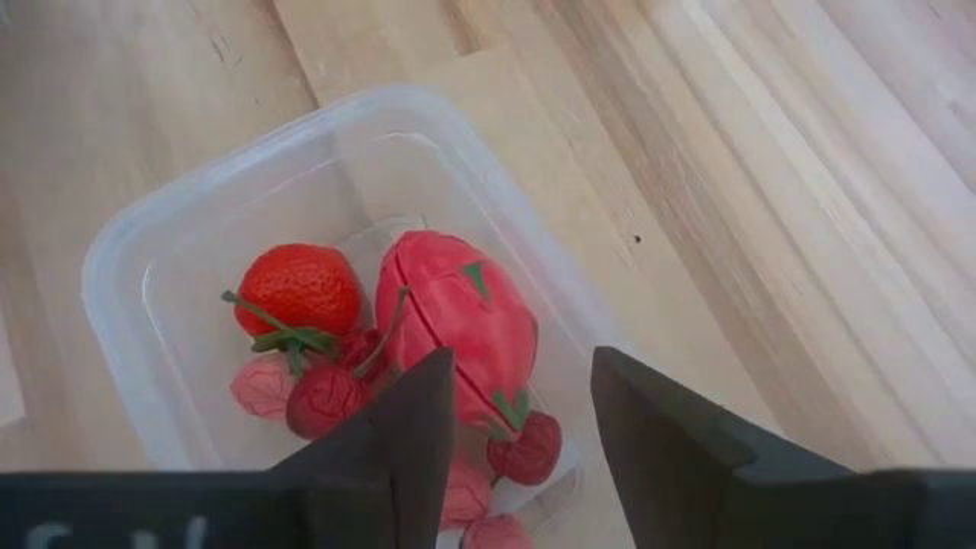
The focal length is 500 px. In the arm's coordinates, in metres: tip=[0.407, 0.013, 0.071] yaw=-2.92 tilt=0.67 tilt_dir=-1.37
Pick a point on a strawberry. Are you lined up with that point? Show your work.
Strawberry: at (523, 459)
Where the gripper would land if lowered straight down: (518, 381)
Error right in the image ≈ 0.003 m
Error up in the image ≈ -0.023 m
Image right, in the arm's axes = (cos(yaw), sin(yaw)) = (cos(-2.92), sin(-2.92)) = (-0.976, -0.220)
Image up, in the arm's axes = (-sin(yaw), cos(yaw)) = (0.220, -0.976)
Move = error right × image right + error up × image up = 0.003 × (-0.976, -0.220) + (-0.023) × (0.220, -0.976) = (-0.008, 0.022) m
Target = tip + move = (0.407, 0.013) + (-0.008, 0.022) = (0.399, 0.035) m
Distance to move = √((-0.008)² + 0.022²) = 0.023 m
Lined up (within 0.02 m)? 0.023 ≥ 0.02, so no
